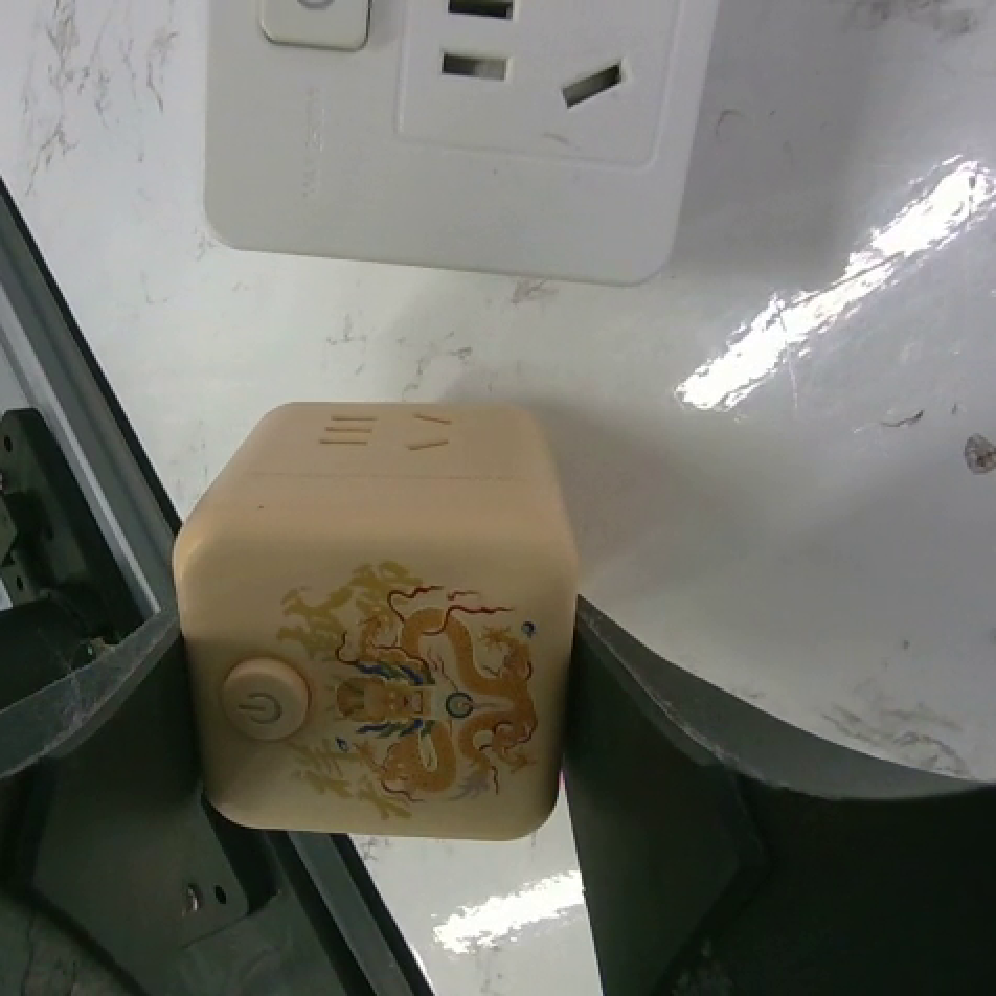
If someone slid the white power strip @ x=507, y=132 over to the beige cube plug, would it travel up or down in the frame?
Down
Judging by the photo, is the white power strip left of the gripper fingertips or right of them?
Right
